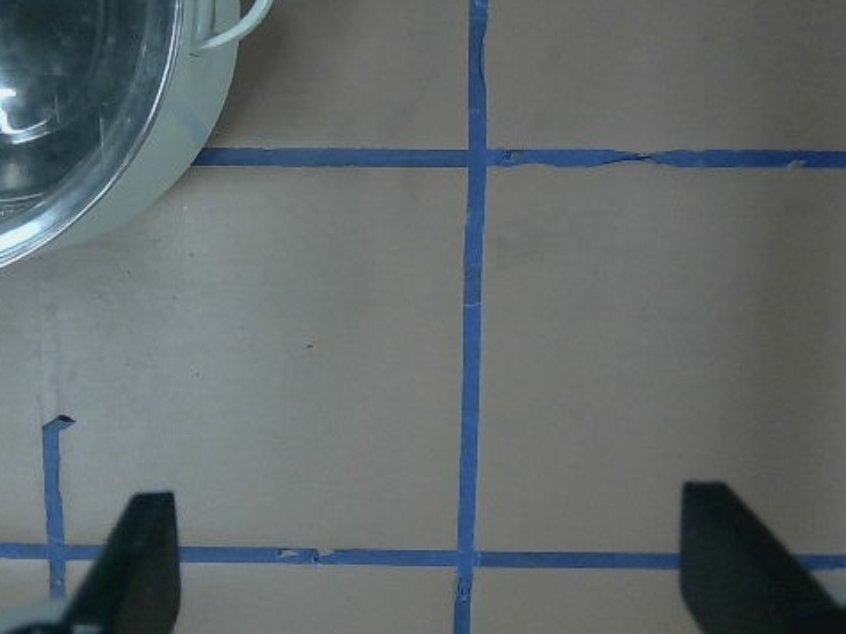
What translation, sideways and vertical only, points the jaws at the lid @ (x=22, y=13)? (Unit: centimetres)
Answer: left by 18.2 centimeters, up by 13.1 centimeters
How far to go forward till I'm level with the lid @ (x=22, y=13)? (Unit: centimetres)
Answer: 26.4 centimeters
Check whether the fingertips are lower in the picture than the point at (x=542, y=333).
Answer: yes
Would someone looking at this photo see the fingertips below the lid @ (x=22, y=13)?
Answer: yes
